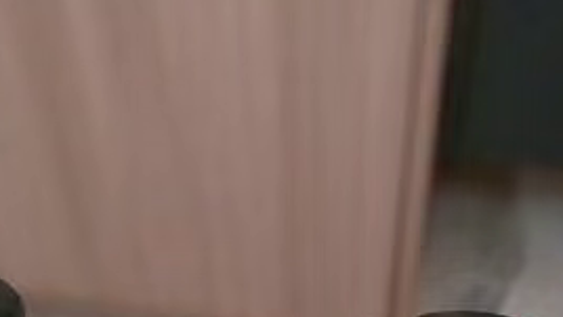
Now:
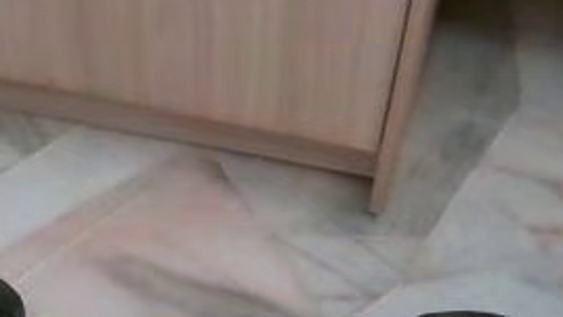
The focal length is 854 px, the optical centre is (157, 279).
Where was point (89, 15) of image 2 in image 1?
[92, 237]
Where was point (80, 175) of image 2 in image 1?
out of view
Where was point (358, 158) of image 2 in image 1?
out of view
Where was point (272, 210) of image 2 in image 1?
out of view
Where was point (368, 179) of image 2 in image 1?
out of view
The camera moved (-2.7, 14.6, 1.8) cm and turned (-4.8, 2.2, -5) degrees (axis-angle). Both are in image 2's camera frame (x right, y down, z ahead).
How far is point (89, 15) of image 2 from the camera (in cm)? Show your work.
Match in image 1: (92, 237)
Lens distortion: small
Corrected for the turn = (92, 237) rotated by (4.8, -2.2, 5) degrees = (65, 158)
Shift in y = 158 - 15 = 143 px
Pixels from centre = 158 - 279 = -121 px
Depth = (focal length × move down - pixels from centre × move ahead) / shift = (854 × 14.6 - (-121) × 1.8) / 143 = (12468.4 - (-217.8)) / 143 = 12686.2 / 143 = 88.7 cm
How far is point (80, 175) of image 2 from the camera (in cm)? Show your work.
Match in image 1: out of view, so can't triangulate
Estimated depth ≈ 100.1 cm
